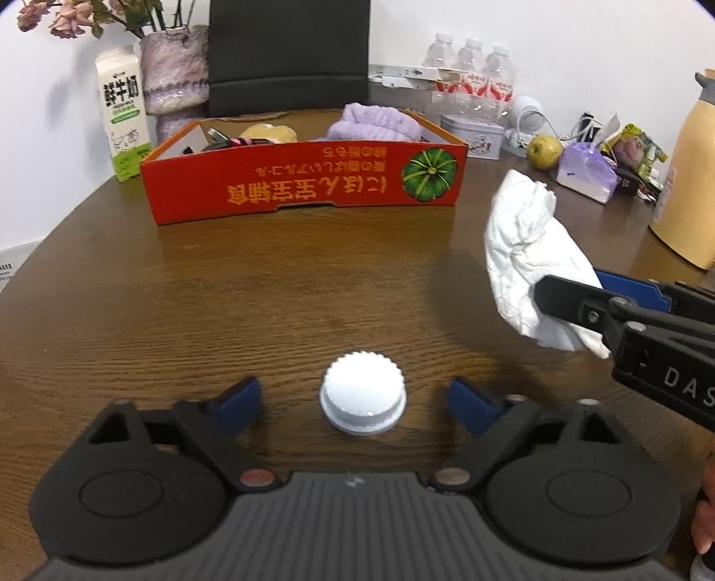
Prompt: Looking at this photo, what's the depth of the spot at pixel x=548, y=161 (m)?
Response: 0.483 m from the camera.

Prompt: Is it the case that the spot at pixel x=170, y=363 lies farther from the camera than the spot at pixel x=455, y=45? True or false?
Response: False.

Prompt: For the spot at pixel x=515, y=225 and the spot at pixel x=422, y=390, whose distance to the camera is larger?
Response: I think the spot at pixel x=422, y=390.

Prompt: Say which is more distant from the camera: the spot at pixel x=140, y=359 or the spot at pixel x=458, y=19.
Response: I think the spot at pixel x=458, y=19.

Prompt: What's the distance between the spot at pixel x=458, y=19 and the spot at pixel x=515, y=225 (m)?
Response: Approximately 0.604 m.

